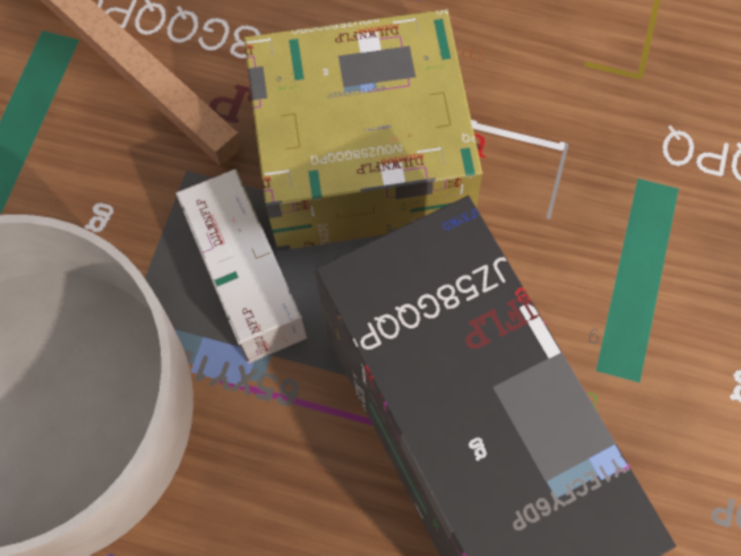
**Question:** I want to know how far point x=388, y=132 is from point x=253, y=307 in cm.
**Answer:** 10 cm.

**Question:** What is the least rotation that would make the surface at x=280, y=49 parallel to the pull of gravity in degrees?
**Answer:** 90°.

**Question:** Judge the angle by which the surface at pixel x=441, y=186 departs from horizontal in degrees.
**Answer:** 89°.

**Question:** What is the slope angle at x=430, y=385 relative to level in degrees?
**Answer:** 0°.

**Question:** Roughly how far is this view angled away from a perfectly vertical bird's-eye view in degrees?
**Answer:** 20°.

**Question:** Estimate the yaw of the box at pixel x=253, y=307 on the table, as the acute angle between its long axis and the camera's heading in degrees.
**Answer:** 20°.

